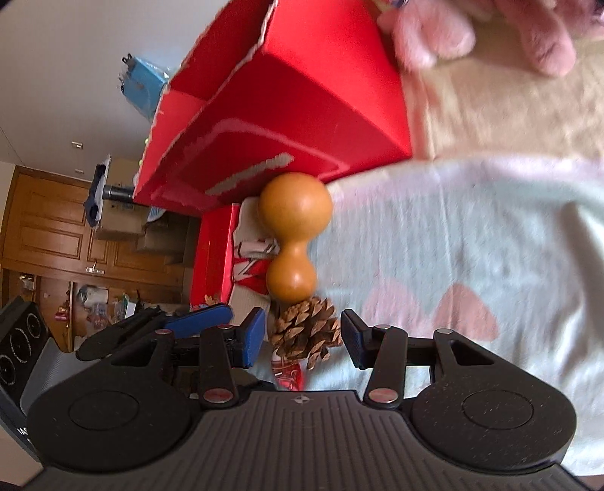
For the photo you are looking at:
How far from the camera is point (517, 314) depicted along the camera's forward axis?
0.377ft

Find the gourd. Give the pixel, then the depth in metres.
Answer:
(292,234), 0.206 metres

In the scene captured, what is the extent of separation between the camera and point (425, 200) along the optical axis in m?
0.17

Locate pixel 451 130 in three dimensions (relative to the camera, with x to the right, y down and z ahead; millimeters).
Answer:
(99, -77, 159)

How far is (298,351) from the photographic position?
173mm

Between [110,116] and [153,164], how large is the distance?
1.14 metres

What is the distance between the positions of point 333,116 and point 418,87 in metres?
0.10

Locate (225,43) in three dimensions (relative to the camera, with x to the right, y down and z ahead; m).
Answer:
(-0.094, -0.242, 0.267)

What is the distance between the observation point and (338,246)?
0.715ft

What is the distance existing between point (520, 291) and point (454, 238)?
52 millimetres

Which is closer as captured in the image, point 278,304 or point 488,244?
point 488,244

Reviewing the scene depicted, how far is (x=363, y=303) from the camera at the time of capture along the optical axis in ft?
0.63

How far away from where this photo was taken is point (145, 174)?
31.5 cm

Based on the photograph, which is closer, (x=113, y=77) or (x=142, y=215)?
(x=113, y=77)

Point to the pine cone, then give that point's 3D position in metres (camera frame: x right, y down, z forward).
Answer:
(307, 331), at (0.002, 0.056, 0.177)

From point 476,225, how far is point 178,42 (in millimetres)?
934

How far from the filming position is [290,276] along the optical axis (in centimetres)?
20.5

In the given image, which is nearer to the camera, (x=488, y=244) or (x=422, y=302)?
(x=488, y=244)

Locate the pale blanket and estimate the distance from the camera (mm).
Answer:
(471, 257), 141 mm

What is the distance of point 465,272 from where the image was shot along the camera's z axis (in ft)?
0.47
